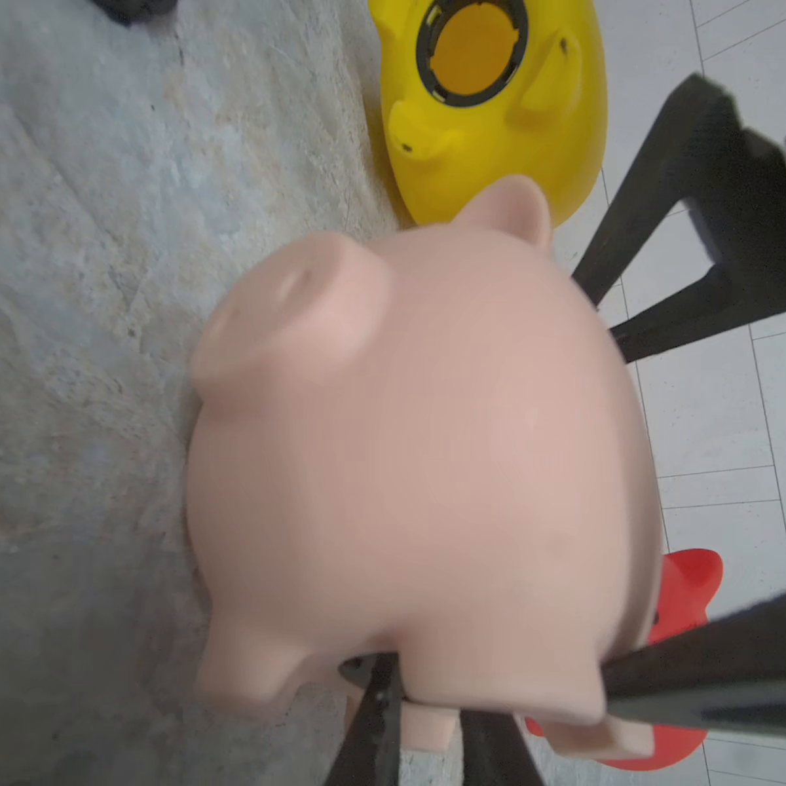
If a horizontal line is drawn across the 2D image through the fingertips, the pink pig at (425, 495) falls above it.
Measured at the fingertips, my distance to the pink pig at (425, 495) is 49mm.
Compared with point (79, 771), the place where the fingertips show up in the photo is higher.
